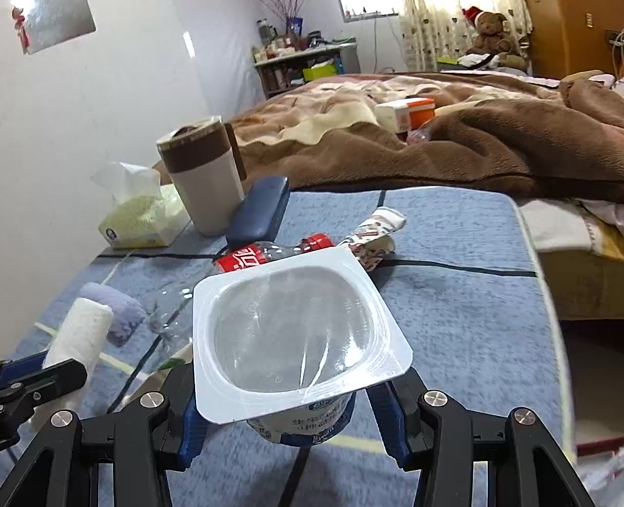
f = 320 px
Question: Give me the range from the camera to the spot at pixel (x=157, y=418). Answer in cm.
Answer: roughly 6.7 centimeters

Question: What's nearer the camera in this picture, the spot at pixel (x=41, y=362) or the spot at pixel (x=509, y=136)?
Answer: the spot at pixel (x=41, y=362)

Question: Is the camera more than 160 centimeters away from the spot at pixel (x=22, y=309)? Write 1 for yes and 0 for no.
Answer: 0

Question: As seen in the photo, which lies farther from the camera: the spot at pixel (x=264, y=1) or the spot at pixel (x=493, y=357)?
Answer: the spot at pixel (x=264, y=1)

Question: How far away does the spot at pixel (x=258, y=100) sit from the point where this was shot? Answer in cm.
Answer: roughly 224.4 centimeters

